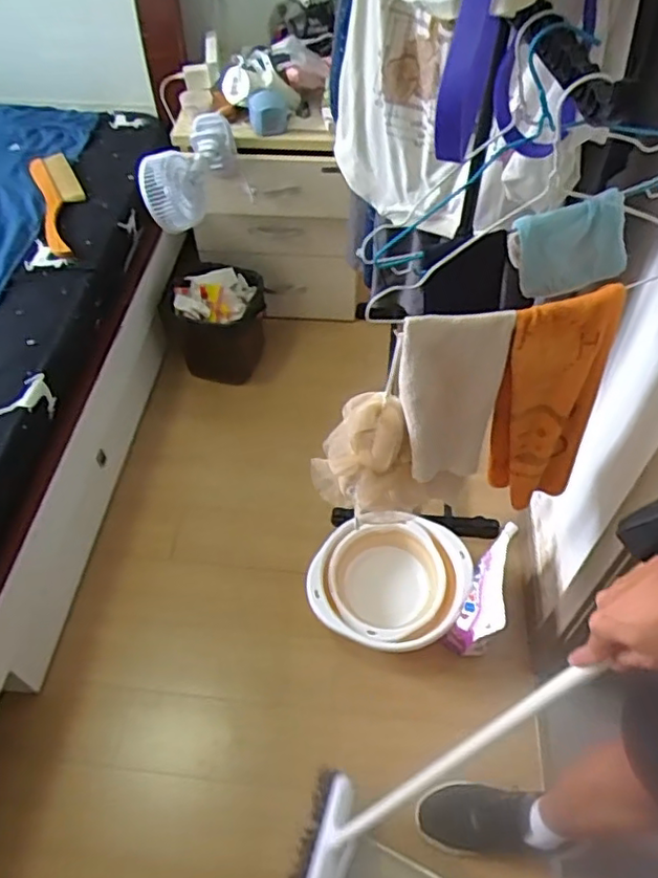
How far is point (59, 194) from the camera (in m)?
1.506
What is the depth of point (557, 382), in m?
0.840
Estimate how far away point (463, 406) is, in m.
0.778
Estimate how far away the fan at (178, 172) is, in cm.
141.6
